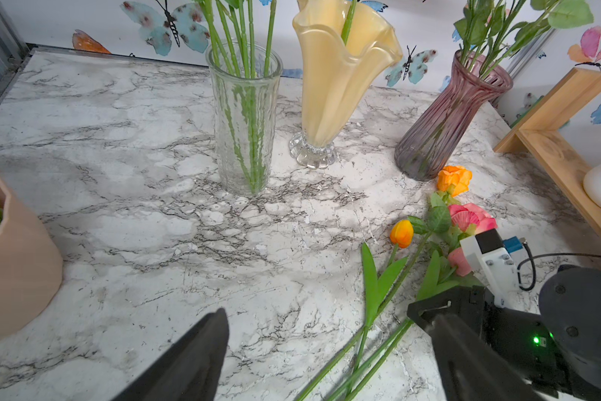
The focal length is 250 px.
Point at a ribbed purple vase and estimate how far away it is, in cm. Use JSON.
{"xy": [425, 147], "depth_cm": 46.7}
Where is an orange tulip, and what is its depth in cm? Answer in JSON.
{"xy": [456, 176], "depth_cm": 47.9}
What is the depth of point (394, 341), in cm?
33.0
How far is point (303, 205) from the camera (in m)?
0.418
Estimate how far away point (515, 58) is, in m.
0.793
